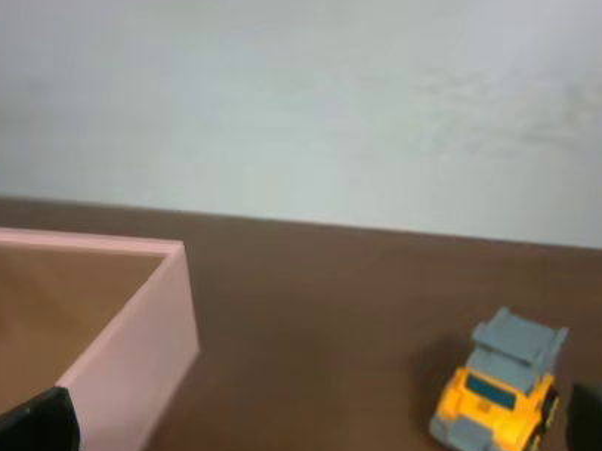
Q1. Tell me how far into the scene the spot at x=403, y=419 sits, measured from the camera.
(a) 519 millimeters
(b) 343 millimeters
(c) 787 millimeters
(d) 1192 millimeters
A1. (b)

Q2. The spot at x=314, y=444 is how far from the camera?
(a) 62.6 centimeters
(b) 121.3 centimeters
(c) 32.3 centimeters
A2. (c)

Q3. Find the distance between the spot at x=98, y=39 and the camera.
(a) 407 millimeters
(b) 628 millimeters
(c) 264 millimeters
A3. (b)

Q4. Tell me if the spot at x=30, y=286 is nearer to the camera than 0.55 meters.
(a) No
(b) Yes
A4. (b)

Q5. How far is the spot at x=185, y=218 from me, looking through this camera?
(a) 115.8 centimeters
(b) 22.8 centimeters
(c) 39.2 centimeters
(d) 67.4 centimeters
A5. (d)

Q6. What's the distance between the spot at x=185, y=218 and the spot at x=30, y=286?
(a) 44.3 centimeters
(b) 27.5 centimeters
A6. (b)

